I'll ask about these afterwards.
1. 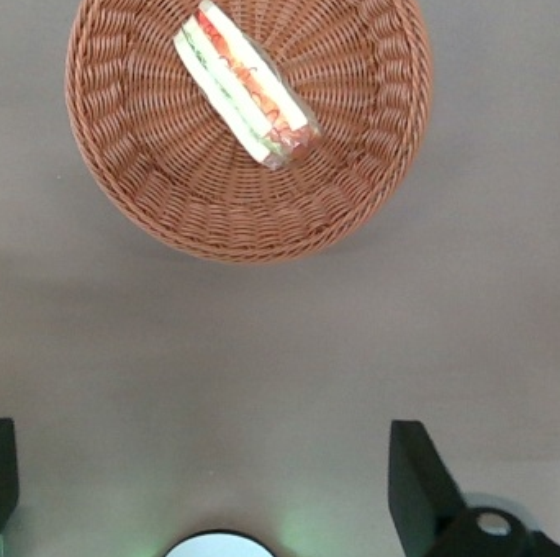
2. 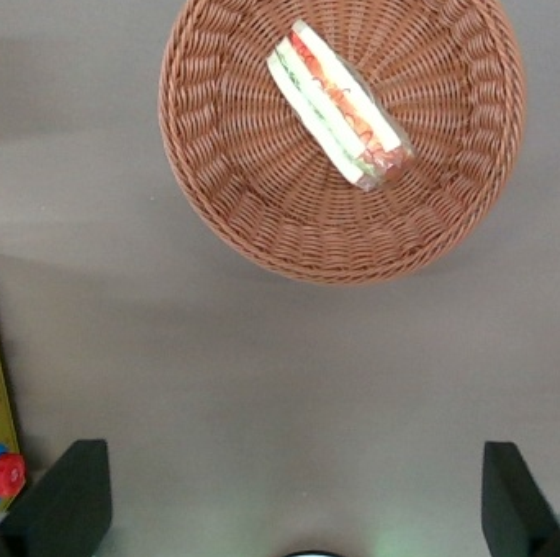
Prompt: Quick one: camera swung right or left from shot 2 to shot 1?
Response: Right

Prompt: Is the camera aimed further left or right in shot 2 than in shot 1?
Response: Left

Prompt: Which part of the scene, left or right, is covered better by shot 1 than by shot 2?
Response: Right

